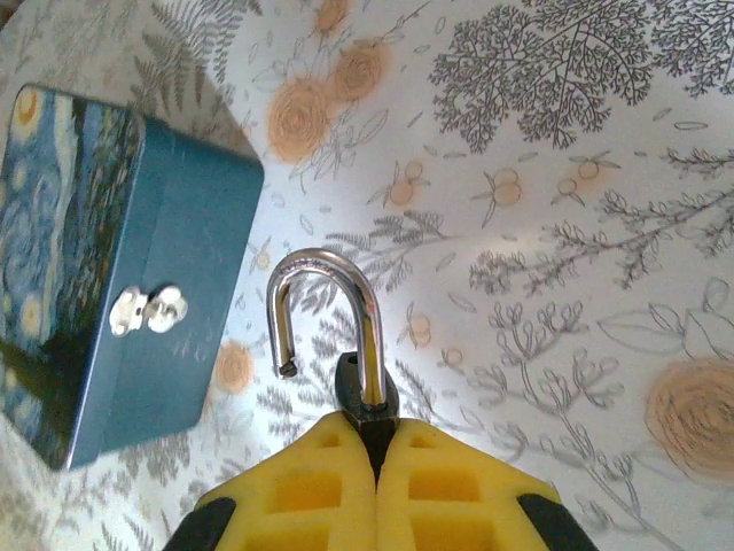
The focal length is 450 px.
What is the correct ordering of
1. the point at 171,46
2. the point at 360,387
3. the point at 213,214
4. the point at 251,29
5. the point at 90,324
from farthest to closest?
the point at 171,46, the point at 251,29, the point at 213,214, the point at 90,324, the point at 360,387

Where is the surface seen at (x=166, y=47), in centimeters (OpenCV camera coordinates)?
(-13.8, -15.5, 30.1)

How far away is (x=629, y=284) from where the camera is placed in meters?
0.157

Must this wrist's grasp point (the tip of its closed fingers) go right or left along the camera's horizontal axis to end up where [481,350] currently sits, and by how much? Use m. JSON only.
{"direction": "right", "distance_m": 0.044}

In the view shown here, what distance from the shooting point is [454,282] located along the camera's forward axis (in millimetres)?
190

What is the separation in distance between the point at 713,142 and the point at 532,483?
0.141 meters

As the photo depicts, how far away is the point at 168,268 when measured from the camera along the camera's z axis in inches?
8.45

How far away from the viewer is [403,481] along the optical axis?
0.222ft

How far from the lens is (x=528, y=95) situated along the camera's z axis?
177mm

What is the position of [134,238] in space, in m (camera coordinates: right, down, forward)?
(-0.103, -0.016, 0.194)

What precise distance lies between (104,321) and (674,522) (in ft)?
0.759

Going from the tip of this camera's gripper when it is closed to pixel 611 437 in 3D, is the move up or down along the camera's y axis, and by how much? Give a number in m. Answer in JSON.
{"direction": "down", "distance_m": 0.022}

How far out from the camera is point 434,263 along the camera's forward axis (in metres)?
0.195

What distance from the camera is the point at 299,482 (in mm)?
72

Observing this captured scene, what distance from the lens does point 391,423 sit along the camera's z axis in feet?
0.284

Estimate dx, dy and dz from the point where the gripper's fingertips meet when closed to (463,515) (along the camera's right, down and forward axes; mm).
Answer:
(11, -4, -35)

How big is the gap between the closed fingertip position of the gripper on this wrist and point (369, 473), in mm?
25

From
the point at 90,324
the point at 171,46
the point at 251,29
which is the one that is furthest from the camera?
the point at 171,46

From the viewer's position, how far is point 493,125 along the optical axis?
184mm

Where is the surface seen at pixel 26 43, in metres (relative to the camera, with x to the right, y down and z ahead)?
(-0.320, -0.216, 0.413)

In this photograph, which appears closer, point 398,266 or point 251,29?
point 398,266

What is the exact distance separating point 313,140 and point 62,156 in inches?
4.83

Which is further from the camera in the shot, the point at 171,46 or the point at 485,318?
the point at 171,46

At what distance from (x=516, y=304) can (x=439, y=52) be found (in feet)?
0.380

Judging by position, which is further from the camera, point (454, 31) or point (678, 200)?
point (454, 31)

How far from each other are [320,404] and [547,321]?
0.381 ft

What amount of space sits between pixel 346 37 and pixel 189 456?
255 millimetres
